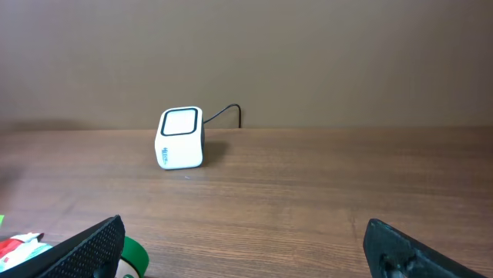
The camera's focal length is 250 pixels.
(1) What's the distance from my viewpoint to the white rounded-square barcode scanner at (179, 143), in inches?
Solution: approx. 18.7 in
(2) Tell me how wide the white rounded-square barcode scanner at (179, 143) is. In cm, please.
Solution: approx. 9.3 cm
